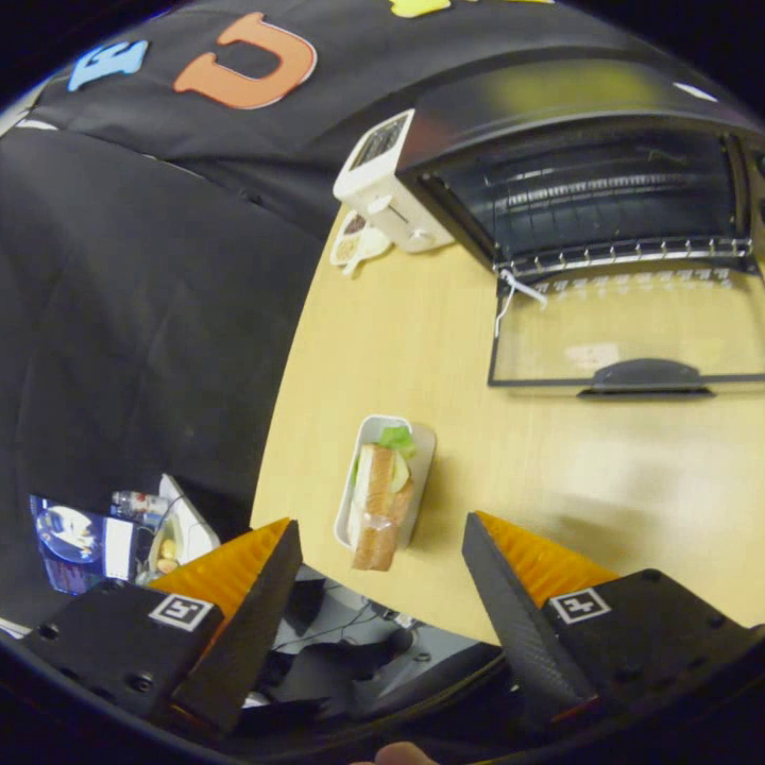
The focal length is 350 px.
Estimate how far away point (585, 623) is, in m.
0.054
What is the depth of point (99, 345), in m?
0.633
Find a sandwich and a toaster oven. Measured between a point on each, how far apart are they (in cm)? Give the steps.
Sandwich: pixel (384, 481), depth ≈ 27.5 cm
Toaster oven: pixel (614, 309), depth ≈ 25.9 cm
Offset across the image ≈ 27.3 cm
Depth offset = 27.5 - 25.9 = 1.6 cm
Total distance = √(offset across the image² + depth offset²) = √(27.3² + 1.6²) = 27.3 cm
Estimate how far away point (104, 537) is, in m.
0.556
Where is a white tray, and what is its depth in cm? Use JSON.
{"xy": [378, 421], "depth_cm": 37.5}
